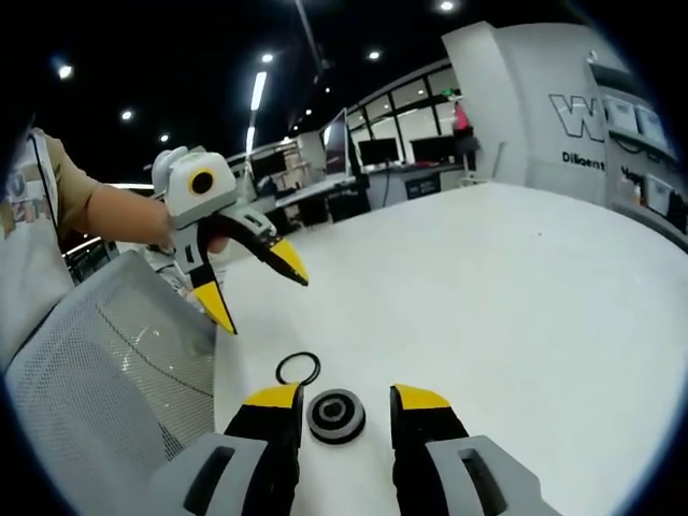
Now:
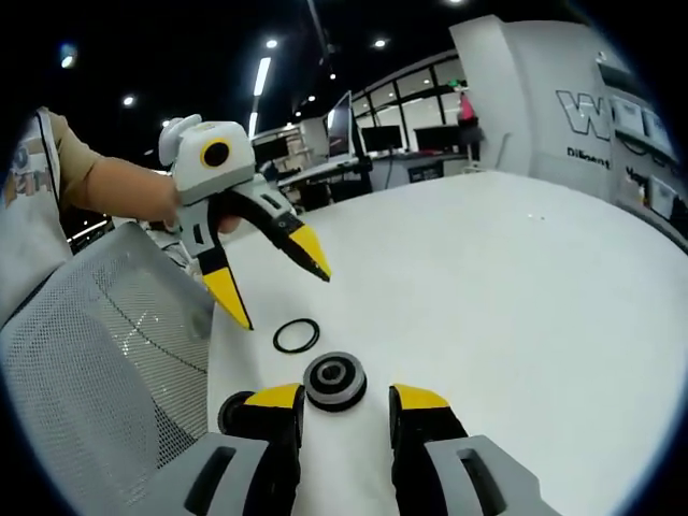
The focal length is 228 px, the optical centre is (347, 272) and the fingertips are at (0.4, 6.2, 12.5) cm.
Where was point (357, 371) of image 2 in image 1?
[356, 408]
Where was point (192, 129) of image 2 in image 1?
[181, 160]
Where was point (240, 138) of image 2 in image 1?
[222, 167]
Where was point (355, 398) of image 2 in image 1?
[355, 432]
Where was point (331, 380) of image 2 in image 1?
[332, 417]
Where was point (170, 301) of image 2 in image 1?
[167, 324]
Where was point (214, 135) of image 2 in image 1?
[199, 166]
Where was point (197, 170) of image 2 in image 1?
[186, 197]
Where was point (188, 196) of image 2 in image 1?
[180, 220]
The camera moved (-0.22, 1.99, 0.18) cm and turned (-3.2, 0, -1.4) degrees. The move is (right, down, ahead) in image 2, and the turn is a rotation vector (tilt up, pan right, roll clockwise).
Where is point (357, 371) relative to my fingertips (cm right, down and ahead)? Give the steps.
In image 1: (356, 408)
Lens distortion: too large to triangulate
Depth by eye ≈ 13.8 cm
Right of the camera ≈ 0.7 cm
Down from the camera ≈ 6.4 cm
From the fingertips = (right, down, depth) − fingertips = (0.7, 6.4, 13.8) − (0.4, 6.2, 12.5) = (0.3, 0.2, 1.3) cm
Between the fingers? maybe
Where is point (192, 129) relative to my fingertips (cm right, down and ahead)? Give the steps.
In image 1: (181, 160)
Lens distortion: too large to triangulate
Depth by eye ≈ 13.2 cm
Right of the camera ≈ -13.1 cm
Down from the camera ≈ -12.1 cm
From the fingertips = (right, down, depth) − fingertips = (-13.1, -12.1, 13.2) − (0.4, 6.2, 12.5) = (-13.5, -18.3, 0.7) cm
Between the fingers? no
